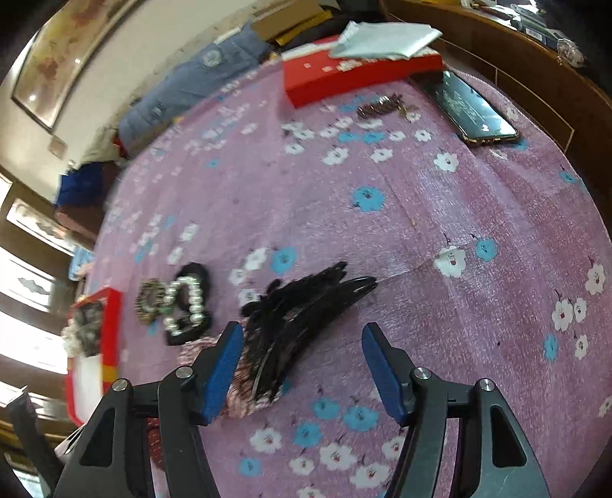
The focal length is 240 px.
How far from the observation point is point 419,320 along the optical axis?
137 millimetres

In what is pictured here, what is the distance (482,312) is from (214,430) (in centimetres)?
23.4

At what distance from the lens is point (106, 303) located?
266mm

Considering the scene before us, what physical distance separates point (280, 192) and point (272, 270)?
82 mm

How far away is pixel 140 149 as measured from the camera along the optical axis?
1324mm

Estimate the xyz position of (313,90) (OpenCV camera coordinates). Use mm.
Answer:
(15, -236, 255)

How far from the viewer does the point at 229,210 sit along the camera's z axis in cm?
25.1

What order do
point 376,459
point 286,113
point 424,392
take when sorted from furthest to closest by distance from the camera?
point 286,113
point 376,459
point 424,392

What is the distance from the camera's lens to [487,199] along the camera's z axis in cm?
14.0

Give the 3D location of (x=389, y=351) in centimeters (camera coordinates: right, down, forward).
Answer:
(3.4, 3.4, 8.4)

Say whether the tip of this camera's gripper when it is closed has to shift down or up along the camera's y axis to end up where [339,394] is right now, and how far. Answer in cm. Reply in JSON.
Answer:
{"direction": "down", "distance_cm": 5.1}

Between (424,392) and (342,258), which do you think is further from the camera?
(342,258)

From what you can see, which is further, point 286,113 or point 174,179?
point 174,179

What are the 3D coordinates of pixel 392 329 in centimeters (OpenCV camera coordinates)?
(5.9, 4.3, 14.3)

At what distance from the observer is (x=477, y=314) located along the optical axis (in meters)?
0.121

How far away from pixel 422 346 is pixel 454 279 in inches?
1.98

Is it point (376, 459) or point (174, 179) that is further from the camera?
point (174, 179)

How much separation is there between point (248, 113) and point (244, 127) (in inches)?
1.87

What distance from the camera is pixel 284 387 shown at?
0.156 meters

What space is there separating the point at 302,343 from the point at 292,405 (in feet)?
0.157

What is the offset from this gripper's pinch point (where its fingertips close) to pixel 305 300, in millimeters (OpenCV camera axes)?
(1, -15, 10)

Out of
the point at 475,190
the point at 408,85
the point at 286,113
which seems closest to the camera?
the point at 475,190

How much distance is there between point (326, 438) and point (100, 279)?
528 millimetres

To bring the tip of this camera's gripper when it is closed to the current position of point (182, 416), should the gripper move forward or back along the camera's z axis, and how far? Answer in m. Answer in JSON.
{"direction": "back", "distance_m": 0.079}

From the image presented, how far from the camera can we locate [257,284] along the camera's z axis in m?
0.199

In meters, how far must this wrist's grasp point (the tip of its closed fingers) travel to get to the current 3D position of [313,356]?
0.041

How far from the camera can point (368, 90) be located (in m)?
0.242
